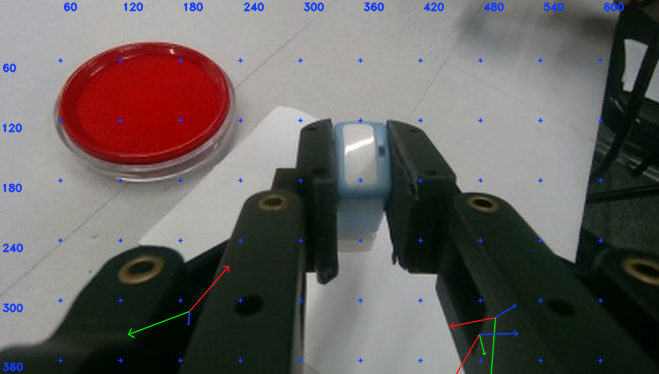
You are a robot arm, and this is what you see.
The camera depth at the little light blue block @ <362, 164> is 101 millimetres.
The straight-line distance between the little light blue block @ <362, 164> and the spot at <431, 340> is 87 millimetres.
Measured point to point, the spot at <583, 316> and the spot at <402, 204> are 47 millimetres apart.
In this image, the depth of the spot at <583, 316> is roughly 51 millimetres.
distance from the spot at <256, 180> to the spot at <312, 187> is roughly 90 millimetres
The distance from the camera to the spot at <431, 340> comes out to 143 millimetres.
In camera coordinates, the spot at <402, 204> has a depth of 92 millimetres.
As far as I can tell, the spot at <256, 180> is 170 millimetres from the camera.
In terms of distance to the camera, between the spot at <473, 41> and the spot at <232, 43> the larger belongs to the spot at <473, 41>.
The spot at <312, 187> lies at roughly 85 millimetres from the camera.
